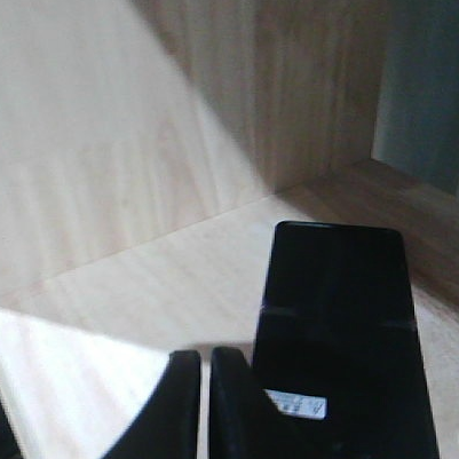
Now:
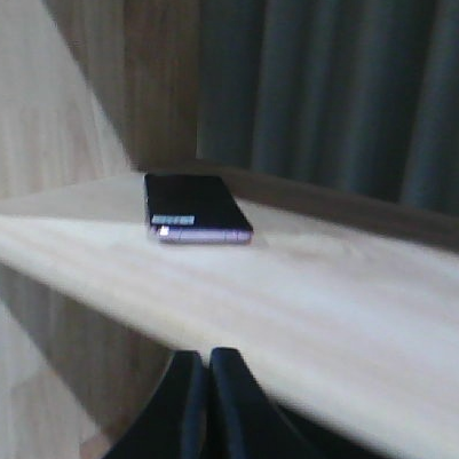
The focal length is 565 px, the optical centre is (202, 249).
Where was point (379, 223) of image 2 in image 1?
out of view
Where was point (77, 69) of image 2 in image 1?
[173, 69]
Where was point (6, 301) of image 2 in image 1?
hidden
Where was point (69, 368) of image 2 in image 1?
hidden
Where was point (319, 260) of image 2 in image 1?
out of view
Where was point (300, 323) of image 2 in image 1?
out of view
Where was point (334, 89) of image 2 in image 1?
out of view
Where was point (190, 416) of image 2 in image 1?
on the gripper
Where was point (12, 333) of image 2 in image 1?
hidden
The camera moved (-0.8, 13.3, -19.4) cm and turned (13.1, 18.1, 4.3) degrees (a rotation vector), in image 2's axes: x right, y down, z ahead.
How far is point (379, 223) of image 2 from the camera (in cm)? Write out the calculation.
Same point in image 1: out of view, so can't triangulate
Depth by eye ≈ 45.3 cm
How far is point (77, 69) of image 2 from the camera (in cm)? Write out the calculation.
Same point in image 1: (173, 69)
Lens distortion: small
Corrected for the turn = (173, 69) rotated by (-13.1, -18.1, -4.3) degrees = (-19, 207)
Disparity in y = 207 - 69 = 138 px
Pixels from centre = 207 - 249 = -42 px
Depth = (focal length · move down - pixels from centre · move ahead) / disparity = (565 · 13.3 - (-42) · (-19.4)) / 138 = (7514.5 - 814.8) / 138 = 6699.7 / 138 = 48.5 cm
